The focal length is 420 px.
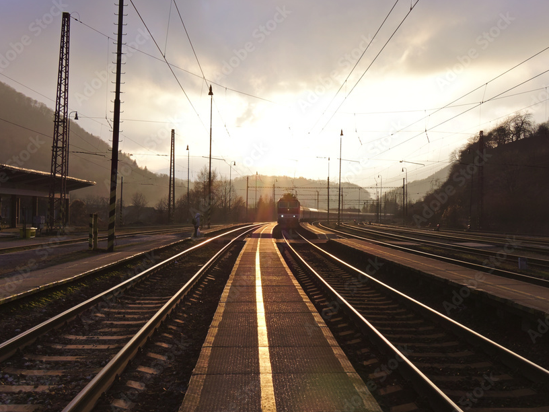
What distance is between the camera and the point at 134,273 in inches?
543

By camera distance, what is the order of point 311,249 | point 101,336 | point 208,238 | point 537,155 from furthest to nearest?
1. point 537,155
2. point 208,238
3. point 311,249
4. point 101,336

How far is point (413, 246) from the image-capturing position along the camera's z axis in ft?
83.1

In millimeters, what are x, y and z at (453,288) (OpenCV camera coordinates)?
(4687, 2158, 10775)

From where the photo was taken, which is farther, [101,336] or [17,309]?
[17,309]

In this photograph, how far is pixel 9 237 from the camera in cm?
2831

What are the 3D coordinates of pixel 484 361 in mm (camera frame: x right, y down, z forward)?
(3110, 2313, 6094)

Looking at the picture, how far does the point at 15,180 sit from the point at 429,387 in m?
44.7

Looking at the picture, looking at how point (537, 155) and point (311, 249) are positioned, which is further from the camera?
point (537, 155)

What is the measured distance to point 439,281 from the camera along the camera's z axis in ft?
37.5

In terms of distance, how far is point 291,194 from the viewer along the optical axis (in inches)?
2238

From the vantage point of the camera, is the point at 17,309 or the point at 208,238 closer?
the point at 17,309

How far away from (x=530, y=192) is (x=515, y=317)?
63611 mm

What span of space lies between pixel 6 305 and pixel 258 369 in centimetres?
565

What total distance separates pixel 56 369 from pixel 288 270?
11295mm

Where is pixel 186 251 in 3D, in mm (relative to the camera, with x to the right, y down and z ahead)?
(-4211, 2196, 20356)

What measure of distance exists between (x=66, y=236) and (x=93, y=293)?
876 inches

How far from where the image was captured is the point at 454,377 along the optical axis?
18.2ft

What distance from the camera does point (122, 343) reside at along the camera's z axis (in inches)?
262

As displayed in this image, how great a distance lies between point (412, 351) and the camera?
262 inches

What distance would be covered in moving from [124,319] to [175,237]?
24555 millimetres

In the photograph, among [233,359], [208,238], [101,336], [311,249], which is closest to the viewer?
[233,359]

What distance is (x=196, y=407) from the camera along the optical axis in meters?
4.40
